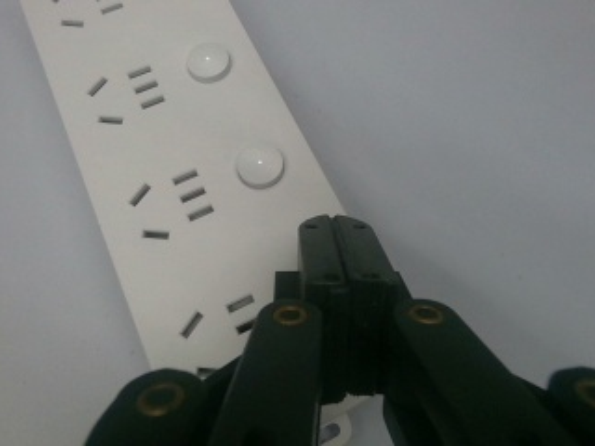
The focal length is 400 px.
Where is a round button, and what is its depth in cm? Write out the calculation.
Position in the image: (259, 166)
Endpoints: (237, 167), (283, 167)
Apparent size = 283 − 237 = 46 px
Physical size ≈ 1.4 cm
Distance = focal length × physical size / apparent size = 400 × 1.4 / 46 = 12.2 cm
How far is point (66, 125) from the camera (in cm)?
12.5
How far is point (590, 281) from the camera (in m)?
0.145
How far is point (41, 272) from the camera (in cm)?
14.2
